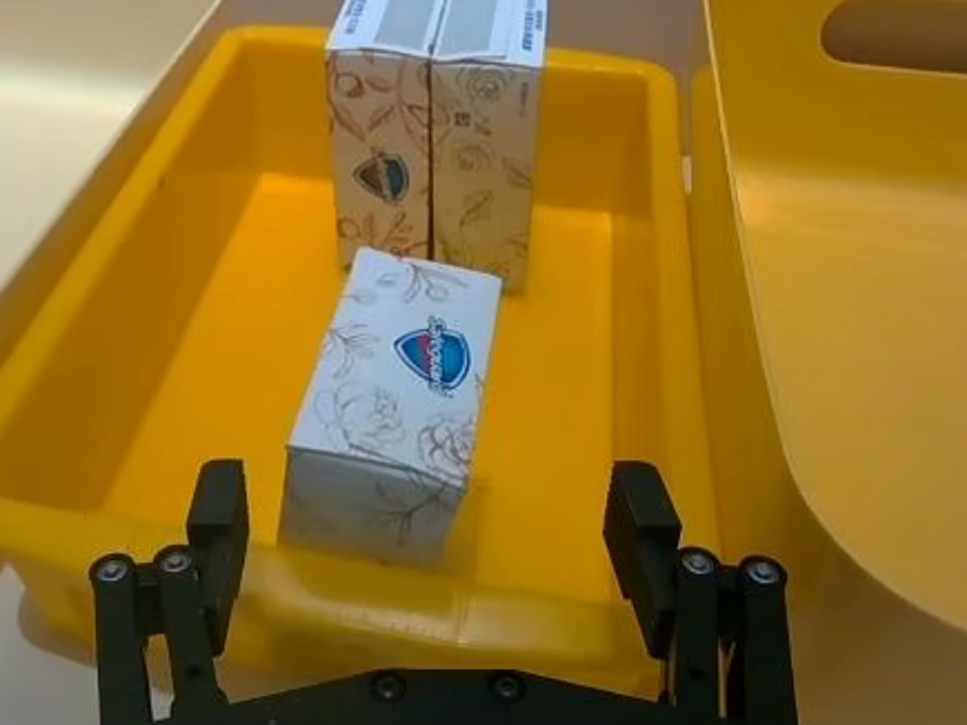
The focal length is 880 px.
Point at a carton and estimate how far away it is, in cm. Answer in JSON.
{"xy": [383, 437], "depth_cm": 16.9}
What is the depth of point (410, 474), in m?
0.166
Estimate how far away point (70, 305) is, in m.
0.245
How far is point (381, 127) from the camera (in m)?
0.298
